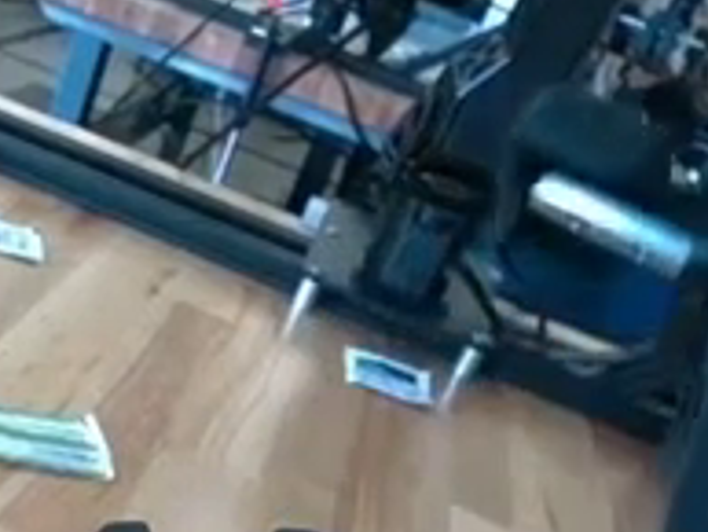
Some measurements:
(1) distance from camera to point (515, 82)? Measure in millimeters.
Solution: approximately 689 mm
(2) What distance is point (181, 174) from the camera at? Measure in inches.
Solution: approximately 34.1 in
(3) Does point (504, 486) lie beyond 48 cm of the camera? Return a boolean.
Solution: true
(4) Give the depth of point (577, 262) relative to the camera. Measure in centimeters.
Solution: approximately 35.9 cm
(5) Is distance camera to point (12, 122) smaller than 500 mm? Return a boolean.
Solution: false
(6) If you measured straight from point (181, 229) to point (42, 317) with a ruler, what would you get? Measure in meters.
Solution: approximately 0.210 m
